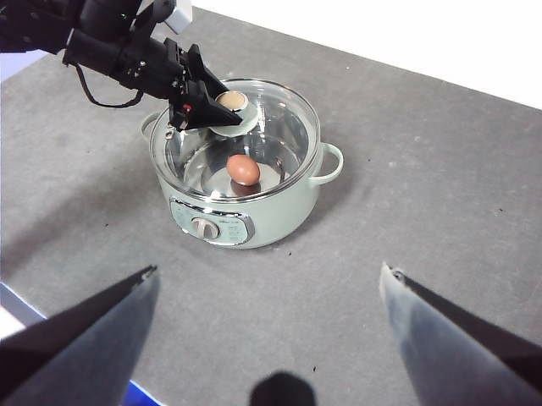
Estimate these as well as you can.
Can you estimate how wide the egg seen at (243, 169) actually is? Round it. My estimate is 2 inches.
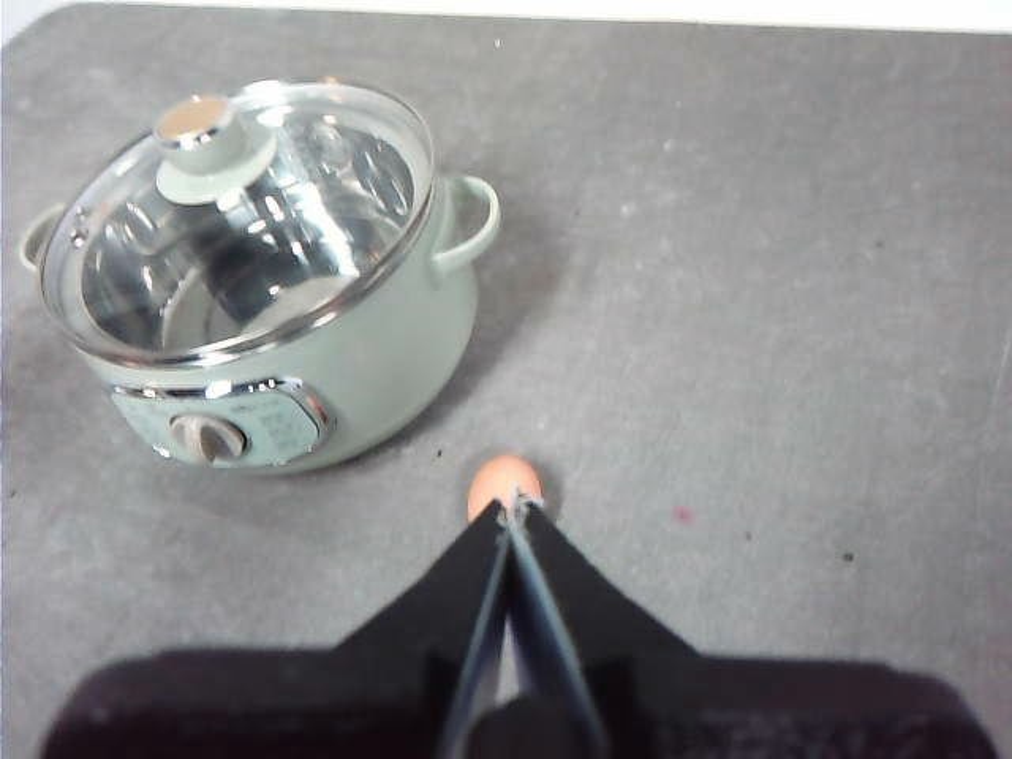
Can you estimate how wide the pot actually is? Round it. My estimate is 9 inches.
